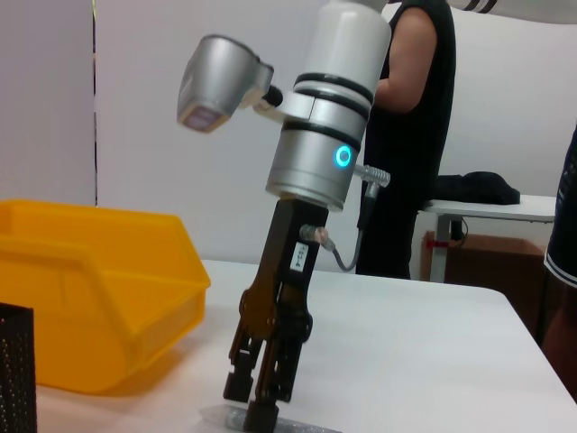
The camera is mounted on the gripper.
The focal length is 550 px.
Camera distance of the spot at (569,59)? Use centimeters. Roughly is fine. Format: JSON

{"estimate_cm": 240}

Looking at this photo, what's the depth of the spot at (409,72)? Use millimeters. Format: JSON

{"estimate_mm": 1276}

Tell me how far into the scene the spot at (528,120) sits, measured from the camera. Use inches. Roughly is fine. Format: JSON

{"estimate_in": 97}

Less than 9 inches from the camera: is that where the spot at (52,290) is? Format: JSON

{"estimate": false}

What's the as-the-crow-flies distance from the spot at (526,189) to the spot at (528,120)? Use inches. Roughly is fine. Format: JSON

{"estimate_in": 12}

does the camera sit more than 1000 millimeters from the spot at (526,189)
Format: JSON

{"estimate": true}

